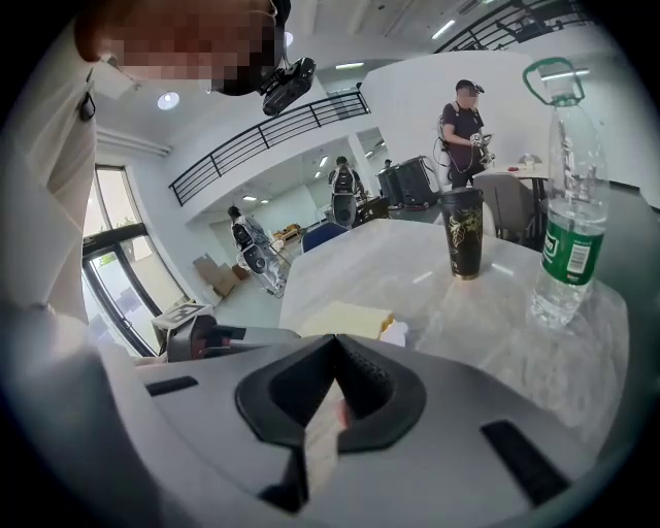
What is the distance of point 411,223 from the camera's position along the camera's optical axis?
2.305 ft

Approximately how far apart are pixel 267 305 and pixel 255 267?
0.70 meters

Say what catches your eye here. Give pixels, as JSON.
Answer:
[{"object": "bread", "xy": [345, 319]}]

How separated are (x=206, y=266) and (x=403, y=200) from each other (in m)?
5.33

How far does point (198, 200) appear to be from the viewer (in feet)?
11.03

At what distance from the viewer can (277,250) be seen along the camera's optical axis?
9.667 ft

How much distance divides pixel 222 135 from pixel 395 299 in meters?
5.36

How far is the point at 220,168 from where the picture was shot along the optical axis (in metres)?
3.25

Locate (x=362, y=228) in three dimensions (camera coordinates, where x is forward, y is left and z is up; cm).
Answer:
(96.4, -18.4, 20.6)

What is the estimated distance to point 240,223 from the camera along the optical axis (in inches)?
78.99

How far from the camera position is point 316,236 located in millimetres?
1105

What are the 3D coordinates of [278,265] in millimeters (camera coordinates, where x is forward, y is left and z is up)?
(2615, 947, -81)

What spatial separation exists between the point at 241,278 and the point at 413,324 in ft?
17.14

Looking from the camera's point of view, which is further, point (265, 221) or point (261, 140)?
point (265, 221)

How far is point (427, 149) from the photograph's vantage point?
8.015 feet

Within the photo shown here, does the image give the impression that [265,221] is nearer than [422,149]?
No

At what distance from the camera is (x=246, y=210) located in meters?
4.83

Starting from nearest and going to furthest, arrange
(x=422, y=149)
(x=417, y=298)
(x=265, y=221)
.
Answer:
(x=417, y=298) → (x=422, y=149) → (x=265, y=221)
